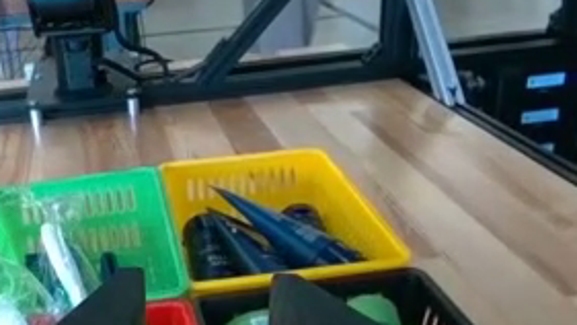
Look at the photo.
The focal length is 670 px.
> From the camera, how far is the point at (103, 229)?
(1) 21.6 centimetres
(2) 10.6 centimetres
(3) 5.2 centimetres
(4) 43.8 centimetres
4
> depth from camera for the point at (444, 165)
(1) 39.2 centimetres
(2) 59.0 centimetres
2
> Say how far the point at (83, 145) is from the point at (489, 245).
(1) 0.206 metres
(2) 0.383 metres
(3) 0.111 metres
2
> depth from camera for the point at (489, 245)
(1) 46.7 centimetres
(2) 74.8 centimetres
1
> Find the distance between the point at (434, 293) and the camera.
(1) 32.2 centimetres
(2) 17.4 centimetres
1
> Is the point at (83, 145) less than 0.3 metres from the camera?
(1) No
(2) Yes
1
